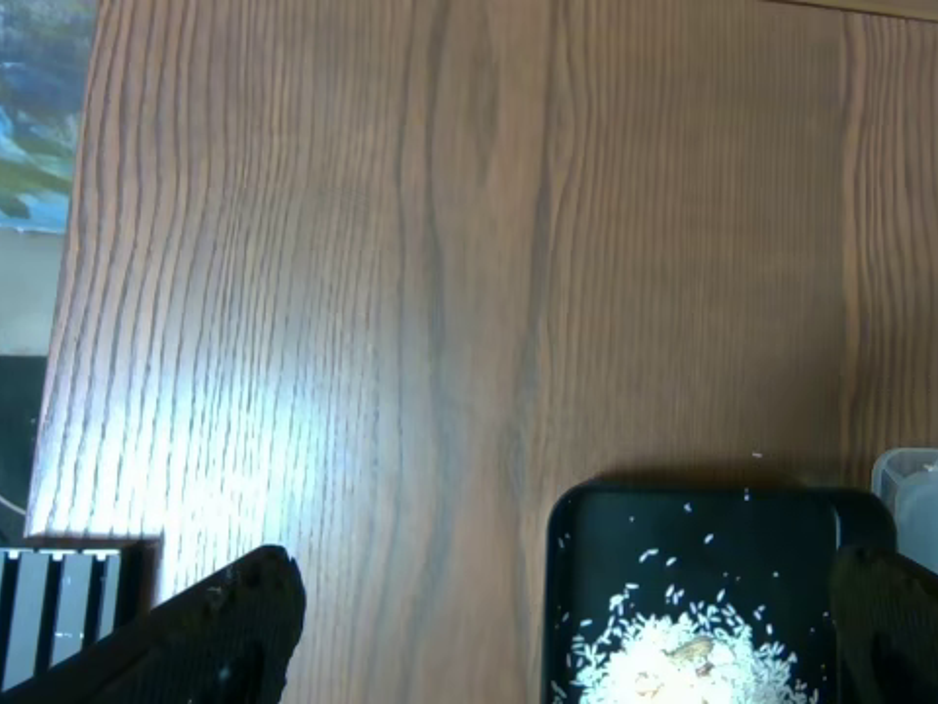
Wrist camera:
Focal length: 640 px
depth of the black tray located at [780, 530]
37.1 cm
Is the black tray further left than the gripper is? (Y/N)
N
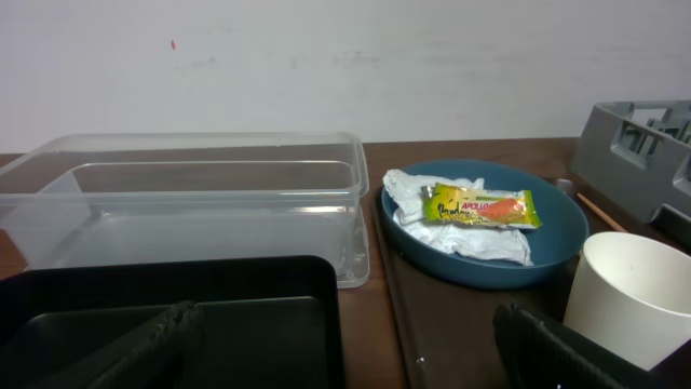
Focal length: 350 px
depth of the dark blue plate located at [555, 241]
34.7 cm
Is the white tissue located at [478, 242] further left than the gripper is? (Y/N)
N
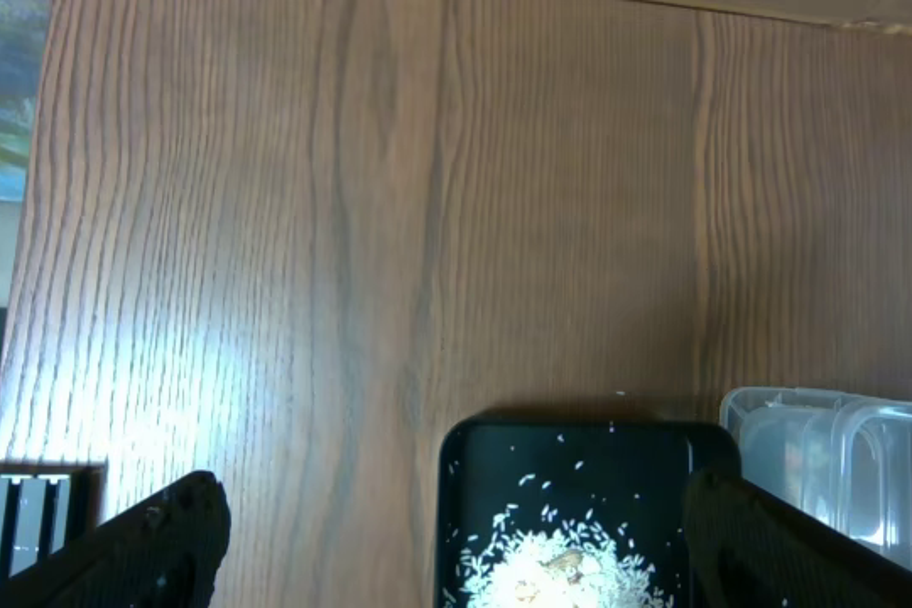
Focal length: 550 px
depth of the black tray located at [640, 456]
37.0 cm
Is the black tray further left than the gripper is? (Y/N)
N
